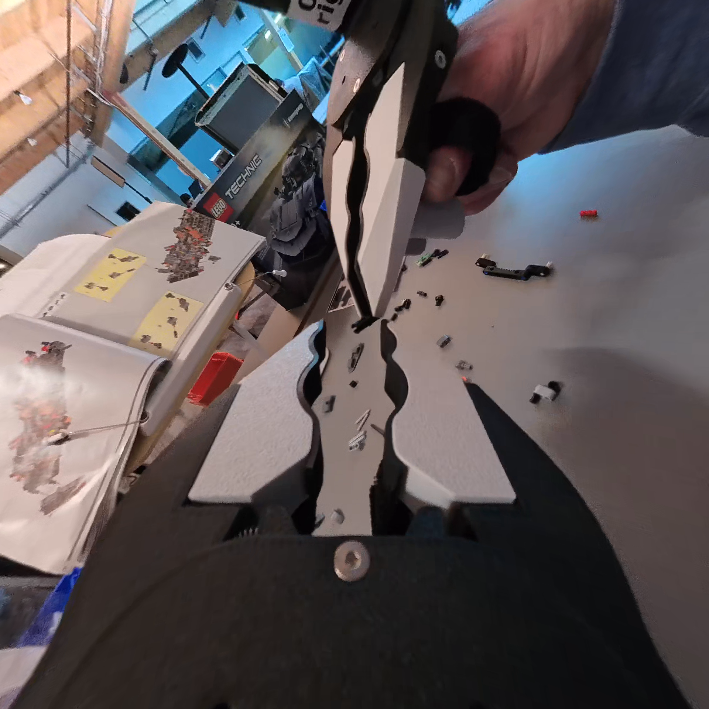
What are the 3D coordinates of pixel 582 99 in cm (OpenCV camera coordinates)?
(12.6, -14.1, 16.4)

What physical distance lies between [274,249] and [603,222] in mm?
511

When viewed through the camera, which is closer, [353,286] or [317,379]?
[317,379]

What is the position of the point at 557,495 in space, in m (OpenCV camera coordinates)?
(0.043, 0.030, 0.063)

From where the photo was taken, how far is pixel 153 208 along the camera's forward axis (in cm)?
47.0

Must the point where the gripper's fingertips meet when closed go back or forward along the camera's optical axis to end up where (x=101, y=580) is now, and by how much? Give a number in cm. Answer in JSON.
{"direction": "back", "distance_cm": 10.1}

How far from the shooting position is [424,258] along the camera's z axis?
459 mm

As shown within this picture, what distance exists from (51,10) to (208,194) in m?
6.532

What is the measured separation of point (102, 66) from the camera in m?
4.728

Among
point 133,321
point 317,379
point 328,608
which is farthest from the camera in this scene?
point 133,321

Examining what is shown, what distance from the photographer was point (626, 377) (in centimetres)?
22.4

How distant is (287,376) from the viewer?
3.80 inches

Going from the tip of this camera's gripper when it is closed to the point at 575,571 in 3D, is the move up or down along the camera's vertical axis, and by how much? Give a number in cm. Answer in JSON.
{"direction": "down", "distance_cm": 5.3}

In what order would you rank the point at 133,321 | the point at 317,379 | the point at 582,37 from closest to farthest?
the point at 317,379, the point at 582,37, the point at 133,321

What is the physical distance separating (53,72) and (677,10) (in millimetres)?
7785

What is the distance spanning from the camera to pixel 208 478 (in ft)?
0.217

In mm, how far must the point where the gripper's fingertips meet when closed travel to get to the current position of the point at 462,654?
126

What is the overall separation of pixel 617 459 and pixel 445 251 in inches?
12.78

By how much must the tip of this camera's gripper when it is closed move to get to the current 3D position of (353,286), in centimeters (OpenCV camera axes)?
(-0.1, -1.7, -0.9)

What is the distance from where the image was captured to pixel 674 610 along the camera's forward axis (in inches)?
6.18

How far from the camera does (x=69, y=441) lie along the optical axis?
0.309 m

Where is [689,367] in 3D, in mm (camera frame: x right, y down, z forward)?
(231, 9, 205)

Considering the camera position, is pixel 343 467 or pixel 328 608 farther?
pixel 343 467

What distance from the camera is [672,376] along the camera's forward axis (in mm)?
208

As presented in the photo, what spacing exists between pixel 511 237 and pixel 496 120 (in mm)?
281

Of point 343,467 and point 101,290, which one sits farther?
point 101,290

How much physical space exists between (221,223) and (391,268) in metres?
0.449
